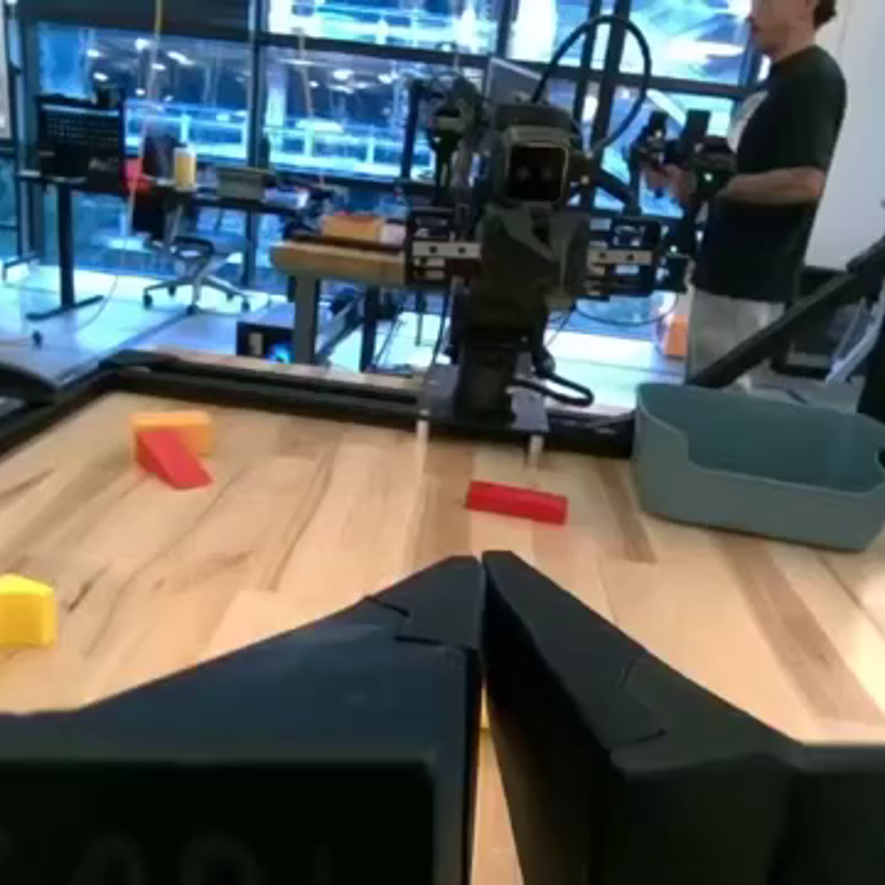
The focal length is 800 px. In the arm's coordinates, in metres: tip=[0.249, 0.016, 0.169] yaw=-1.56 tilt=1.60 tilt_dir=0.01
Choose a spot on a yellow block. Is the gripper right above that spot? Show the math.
Yellow block: pixel (3, 615)
Where the gripper would land: below the picture
Offset right in the picture ≈ -0.185 m
Offset up in the picture ≈ 0.241 m
Picture right, in the arm's axes = (cos(yaw), sin(yaw)) = (cos(-1.56), sin(-1.56)) = (0.011, -1.000)
Picture up, in the arm's axes = (-sin(yaw), cos(yaw)) = (1.000, 0.011)
Move = offset right × picture right + offset up × picture up = -0.185 × (0.011, -1.000) + 0.241 × (1.000, 0.011) = (0.239, 0.188) m
Target = tip + move = (0.249, 0.016) + (0.239, 0.188) = (0.488, 0.204) m
Distance to move = √(0.239² + 0.188²) = 0.304 m
Lined up (within 0.02 m)? 0.304 ≥ 0.02, so no
